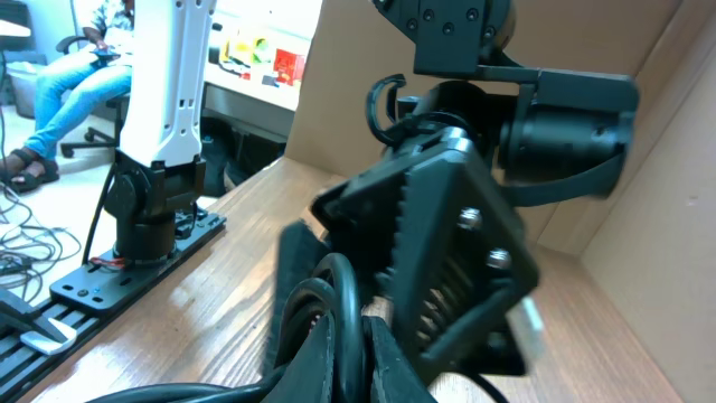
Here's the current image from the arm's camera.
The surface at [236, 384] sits 14.0 inches from the camera.
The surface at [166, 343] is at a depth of 14.7 inches.
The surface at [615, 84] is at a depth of 7.5 inches.
